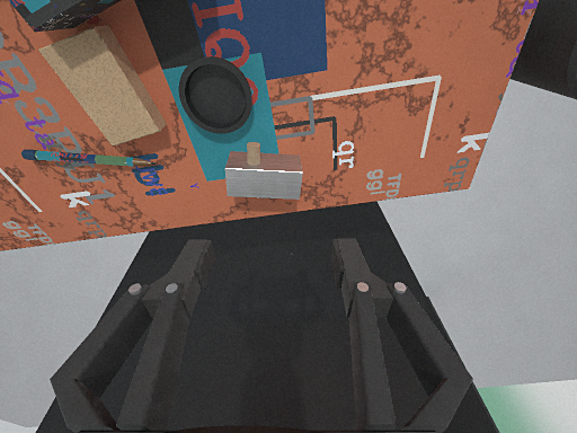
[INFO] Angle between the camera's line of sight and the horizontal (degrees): 51 degrees
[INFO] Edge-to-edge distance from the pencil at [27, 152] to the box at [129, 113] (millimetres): 15 millimetres
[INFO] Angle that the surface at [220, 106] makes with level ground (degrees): 0 degrees
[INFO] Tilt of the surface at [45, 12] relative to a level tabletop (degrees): 0 degrees
